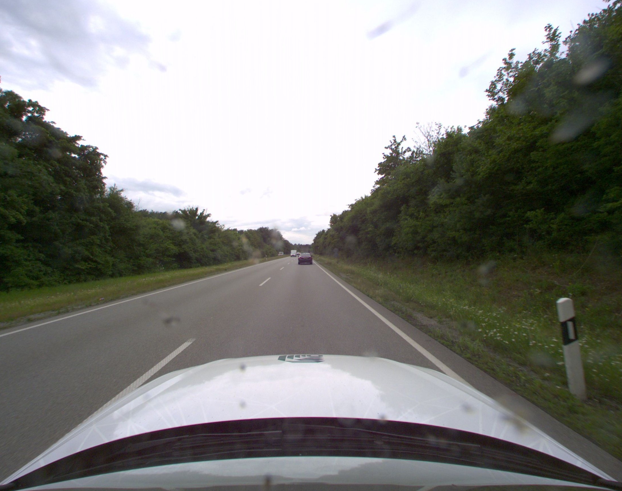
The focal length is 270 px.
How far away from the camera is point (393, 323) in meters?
5.83

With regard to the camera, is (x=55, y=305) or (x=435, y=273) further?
(x=435, y=273)

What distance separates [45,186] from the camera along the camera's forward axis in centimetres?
1843

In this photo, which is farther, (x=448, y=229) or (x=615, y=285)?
(x=448, y=229)

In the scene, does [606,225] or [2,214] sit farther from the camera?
[2,214]

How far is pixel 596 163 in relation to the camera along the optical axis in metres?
7.49

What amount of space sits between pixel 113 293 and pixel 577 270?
15.6 meters

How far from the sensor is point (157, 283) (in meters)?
14.5

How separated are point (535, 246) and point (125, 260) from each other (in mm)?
30303

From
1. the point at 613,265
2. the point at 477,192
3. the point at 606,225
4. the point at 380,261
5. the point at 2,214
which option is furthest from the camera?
the point at 380,261

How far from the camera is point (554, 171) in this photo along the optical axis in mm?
8925

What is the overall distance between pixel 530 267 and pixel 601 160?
373 centimetres

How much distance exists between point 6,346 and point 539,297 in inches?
454

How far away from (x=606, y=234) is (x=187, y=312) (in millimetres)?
11154

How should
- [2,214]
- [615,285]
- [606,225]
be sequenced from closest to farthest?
1. [615,285]
2. [606,225]
3. [2,214]

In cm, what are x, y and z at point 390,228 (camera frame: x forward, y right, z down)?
(2234, 624, -135)

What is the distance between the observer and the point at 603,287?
6.81 m

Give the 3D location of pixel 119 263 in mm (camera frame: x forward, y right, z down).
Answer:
(24512, -17827, 1682)

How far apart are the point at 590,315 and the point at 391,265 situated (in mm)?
15685

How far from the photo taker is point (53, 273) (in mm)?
17814

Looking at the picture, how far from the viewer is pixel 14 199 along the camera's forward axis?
1347 cm

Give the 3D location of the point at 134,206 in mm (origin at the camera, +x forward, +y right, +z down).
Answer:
(29209, -19462, -4178)

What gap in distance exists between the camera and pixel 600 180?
7.78 meters
